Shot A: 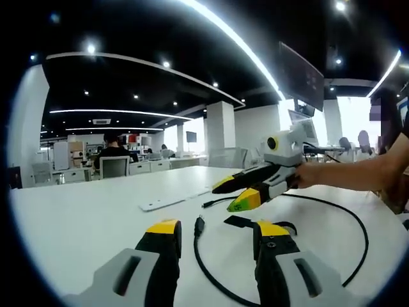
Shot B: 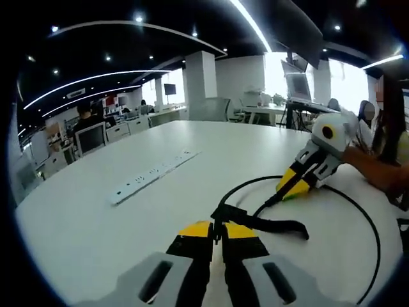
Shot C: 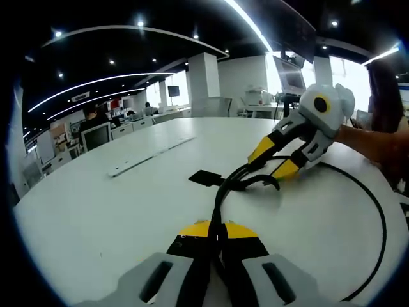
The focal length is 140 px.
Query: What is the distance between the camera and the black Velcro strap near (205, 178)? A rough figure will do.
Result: Roughly 21 cm.
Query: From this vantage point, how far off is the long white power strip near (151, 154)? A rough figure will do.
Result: Roughly 34 cm.
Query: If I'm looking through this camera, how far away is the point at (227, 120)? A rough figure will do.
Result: Its depth is about 68 cm.
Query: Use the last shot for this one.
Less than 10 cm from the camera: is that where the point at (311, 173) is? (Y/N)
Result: N
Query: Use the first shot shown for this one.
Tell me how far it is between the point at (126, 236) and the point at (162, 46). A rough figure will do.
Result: That's roughly 274 cm.
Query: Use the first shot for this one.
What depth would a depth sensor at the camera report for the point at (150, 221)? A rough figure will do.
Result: Somewhere near 24 cm.
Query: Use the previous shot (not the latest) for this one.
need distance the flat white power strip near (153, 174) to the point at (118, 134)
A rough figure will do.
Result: About 190 cm apart.
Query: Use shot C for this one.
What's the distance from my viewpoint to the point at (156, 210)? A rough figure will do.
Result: Close to 15 cm.
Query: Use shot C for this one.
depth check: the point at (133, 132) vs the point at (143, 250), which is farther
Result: Probably the point at (133, 132).
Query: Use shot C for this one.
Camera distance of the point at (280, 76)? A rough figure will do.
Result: It's 59 cm away.
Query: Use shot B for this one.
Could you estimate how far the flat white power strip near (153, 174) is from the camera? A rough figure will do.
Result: Maybe 29 cm.
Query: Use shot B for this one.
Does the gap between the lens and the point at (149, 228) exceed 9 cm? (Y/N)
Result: Y
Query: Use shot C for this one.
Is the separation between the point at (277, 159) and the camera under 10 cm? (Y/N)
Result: N
